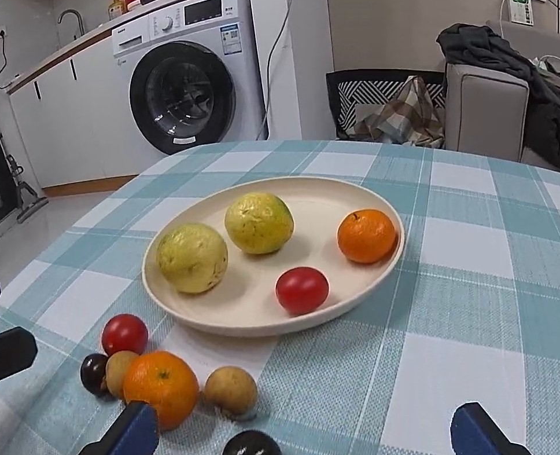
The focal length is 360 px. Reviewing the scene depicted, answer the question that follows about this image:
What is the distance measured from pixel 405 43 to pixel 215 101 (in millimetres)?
850

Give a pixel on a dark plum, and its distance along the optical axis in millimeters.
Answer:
[94, 373], 177 millimeters

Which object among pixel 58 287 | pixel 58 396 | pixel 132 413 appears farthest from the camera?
pixel 58 287

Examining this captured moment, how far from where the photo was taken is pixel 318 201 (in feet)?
1.07

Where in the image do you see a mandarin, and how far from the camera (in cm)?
[365,236], 23.4 cm

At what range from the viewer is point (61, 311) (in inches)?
10.56

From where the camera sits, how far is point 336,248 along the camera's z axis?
27.2 cm

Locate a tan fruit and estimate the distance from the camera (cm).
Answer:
(231, 392), 15.3 cm

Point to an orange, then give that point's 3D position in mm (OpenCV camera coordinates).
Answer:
[160,388], at (-58, 73, 149)

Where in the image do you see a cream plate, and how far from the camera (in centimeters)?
[370,288], 19.2 centimeters

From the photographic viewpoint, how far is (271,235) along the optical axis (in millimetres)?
255

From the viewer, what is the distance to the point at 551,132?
2.253 feet

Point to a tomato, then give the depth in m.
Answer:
(302, 289), 0.204 m

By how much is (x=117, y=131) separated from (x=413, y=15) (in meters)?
1.41

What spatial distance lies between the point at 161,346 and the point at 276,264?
10.4 cm

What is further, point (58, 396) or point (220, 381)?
point (58, 396)

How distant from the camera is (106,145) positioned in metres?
1.61

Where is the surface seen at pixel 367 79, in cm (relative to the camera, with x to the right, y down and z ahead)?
(36.9, -67.9, 146.6)

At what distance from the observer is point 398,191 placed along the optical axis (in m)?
0.35

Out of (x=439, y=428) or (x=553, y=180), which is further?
(x=553, y=180)

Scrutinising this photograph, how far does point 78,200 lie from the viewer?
1.85 m

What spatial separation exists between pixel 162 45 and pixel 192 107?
0.39 metres

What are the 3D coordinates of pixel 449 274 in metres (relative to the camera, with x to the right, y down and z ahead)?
(0.122, 0.029, 0.234)
